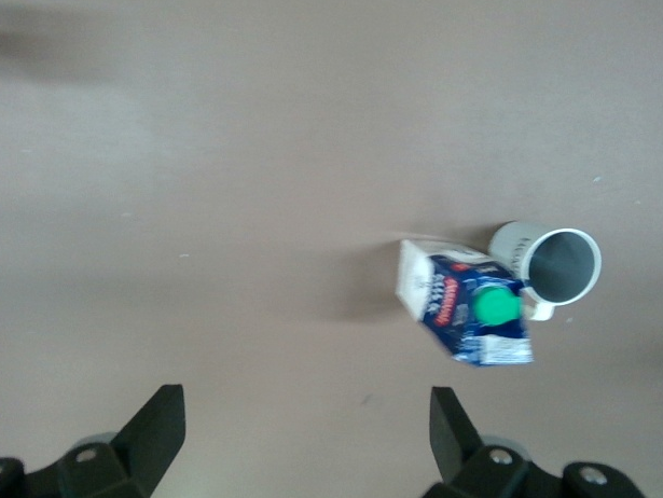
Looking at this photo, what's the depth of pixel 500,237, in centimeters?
about 49.9 cm
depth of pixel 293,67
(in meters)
about 0.475 m
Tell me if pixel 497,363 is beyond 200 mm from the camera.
yes
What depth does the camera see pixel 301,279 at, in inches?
about 20.5 in
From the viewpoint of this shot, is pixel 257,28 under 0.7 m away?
yes
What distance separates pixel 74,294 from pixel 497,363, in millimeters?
about 487 mm
